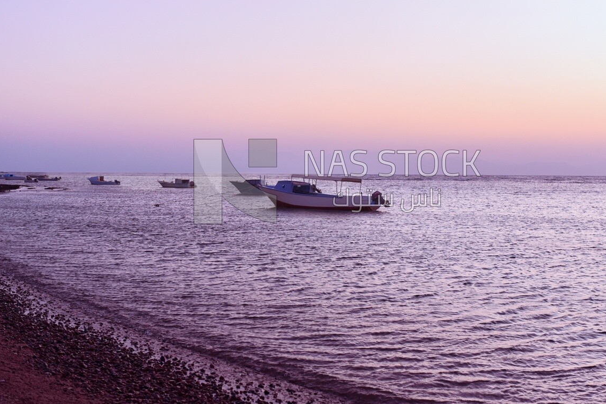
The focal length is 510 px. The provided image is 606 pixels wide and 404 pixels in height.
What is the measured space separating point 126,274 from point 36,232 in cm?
1466

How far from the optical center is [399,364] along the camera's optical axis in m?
9.38

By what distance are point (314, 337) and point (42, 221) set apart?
3006 cm

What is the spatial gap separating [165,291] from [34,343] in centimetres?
578

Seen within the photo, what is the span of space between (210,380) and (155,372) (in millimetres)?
962

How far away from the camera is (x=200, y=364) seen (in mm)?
9274

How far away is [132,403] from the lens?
7.19 meters

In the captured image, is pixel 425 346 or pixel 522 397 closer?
pixel 522 397

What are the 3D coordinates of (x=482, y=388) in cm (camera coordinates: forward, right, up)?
(832, 293, -305)

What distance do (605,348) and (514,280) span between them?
23.5 feet

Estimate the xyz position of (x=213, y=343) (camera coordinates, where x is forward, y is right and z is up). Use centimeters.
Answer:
(1058, -178, -284)

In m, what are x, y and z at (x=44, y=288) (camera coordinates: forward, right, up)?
(15.32, -7.36, -2.46)

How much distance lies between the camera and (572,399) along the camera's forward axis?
7911 millimetres

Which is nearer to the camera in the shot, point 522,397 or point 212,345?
point 522,397

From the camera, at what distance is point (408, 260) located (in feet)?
70.9

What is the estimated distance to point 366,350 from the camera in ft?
33.4

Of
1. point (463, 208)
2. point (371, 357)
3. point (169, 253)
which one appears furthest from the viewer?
point (463, 208)

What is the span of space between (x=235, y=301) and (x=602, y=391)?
897 centimetres

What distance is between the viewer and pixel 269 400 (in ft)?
25.6

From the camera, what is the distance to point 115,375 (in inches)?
327

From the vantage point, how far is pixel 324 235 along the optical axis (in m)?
31.1

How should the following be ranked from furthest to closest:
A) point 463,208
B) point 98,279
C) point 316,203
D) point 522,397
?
point 463,208
point 316,203
point 98,279
point 522,397

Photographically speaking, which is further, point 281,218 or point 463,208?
point 463,208
